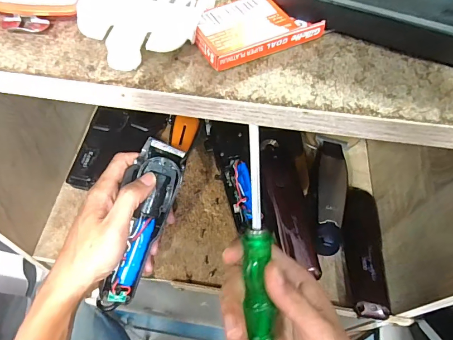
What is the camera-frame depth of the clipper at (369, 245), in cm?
38.4
